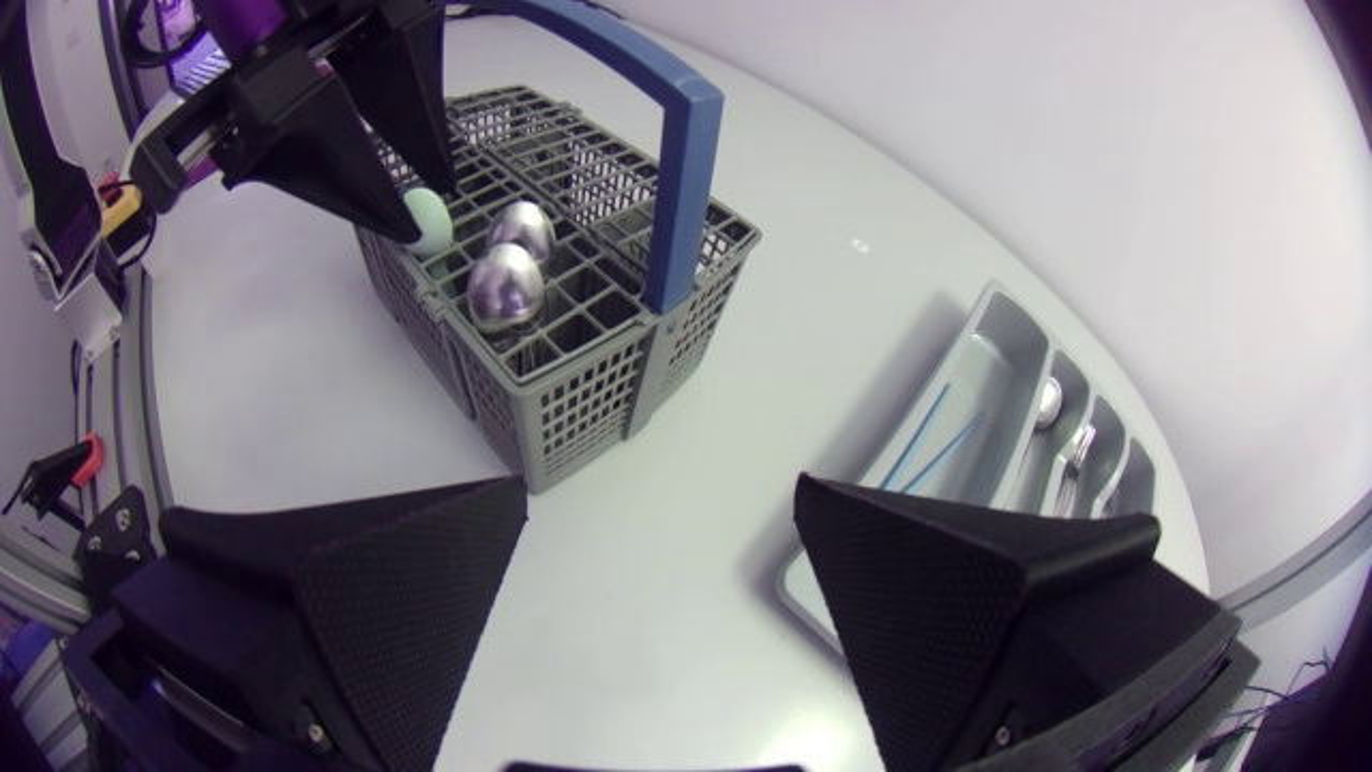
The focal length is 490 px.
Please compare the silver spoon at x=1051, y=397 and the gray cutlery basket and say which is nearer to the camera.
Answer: The gray cutlery basket
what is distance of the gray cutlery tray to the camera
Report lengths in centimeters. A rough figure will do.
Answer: Approximately 34 cm
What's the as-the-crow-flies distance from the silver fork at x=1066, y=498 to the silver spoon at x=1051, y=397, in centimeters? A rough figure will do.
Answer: Approximately 10 cm
